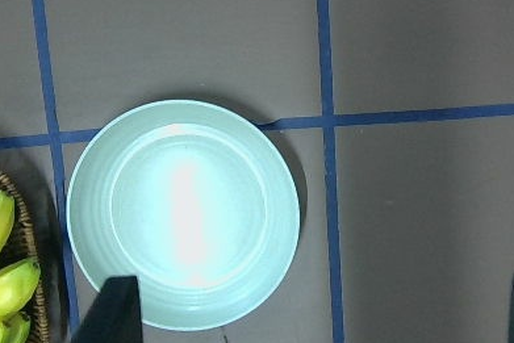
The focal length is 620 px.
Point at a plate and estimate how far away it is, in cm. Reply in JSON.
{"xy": [183, 203], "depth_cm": 52.8}
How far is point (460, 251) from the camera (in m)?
0.532
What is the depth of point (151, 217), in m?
0.531
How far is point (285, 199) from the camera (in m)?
0.513
